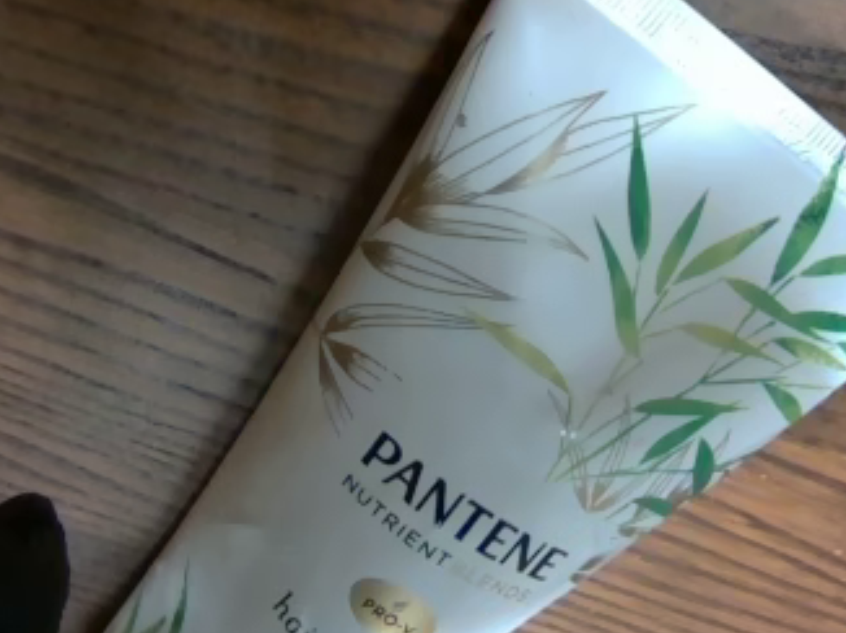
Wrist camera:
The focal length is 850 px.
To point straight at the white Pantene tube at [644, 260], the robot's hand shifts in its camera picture up.
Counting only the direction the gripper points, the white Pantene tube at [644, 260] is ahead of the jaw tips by 2.7cm.
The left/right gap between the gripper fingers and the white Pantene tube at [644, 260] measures 2.1cm to the right.
